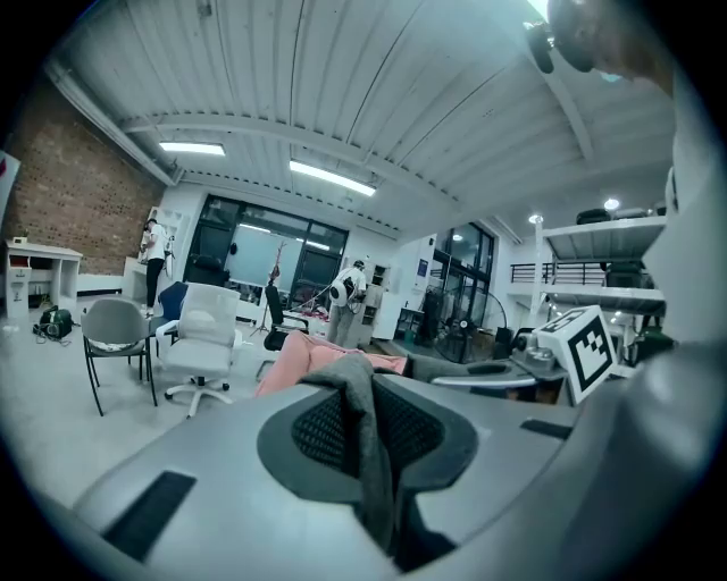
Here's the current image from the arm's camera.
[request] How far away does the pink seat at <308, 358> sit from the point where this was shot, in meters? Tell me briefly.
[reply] Roughly 0.7 meters.
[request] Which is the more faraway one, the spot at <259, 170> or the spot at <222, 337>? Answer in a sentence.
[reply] My answer is the spot at <259, 170>.
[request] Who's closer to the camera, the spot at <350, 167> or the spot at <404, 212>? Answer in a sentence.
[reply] The nearer one is the spot at <350, 167>.
